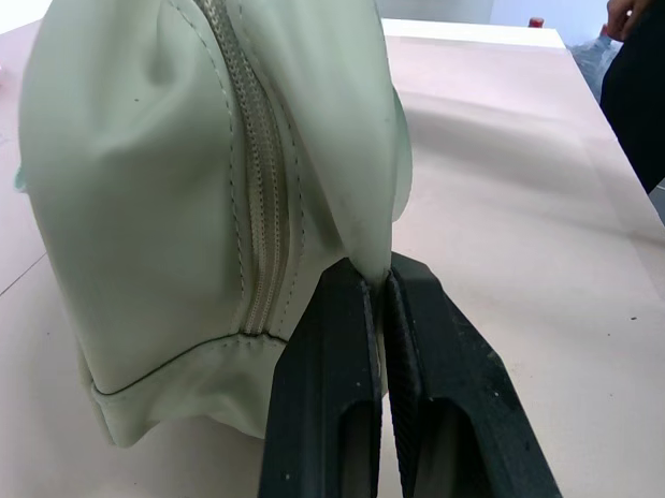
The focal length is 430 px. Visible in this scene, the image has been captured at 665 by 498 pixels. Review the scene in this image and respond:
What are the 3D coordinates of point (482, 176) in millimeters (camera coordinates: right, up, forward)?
(122, 59, 340)

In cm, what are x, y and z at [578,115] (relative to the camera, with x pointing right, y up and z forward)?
(25.4, 13.9, 43.0)

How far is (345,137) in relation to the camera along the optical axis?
7.5cm

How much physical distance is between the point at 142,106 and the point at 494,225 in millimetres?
256

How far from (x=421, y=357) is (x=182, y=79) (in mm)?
70

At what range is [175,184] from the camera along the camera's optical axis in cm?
8.9

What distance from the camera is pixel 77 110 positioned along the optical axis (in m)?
0.08

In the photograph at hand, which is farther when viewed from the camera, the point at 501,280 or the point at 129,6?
the point at 501,280

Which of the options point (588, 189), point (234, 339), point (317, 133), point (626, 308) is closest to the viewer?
point (317, 133)

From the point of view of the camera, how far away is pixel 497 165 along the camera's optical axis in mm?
353

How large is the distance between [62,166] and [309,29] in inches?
2.17

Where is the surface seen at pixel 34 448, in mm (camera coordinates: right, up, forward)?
(-127, -86, 178)

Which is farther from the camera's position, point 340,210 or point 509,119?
point 509,119

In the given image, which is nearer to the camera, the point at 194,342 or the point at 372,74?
the point at 372,74

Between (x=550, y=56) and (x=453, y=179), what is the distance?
1.393ft

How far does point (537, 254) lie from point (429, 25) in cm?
53.0

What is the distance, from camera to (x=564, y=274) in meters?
0.26

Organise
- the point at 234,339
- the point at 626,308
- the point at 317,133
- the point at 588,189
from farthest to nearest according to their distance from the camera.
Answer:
1. the point at 588,189
2. the point at 626,308
3. the point at 234,339
4. the point at 317,133

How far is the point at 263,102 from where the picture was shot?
85 mm

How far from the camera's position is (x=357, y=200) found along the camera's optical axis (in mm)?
78

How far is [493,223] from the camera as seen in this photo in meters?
0.29

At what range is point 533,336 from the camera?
0.22 meters

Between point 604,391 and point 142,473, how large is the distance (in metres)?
0.21
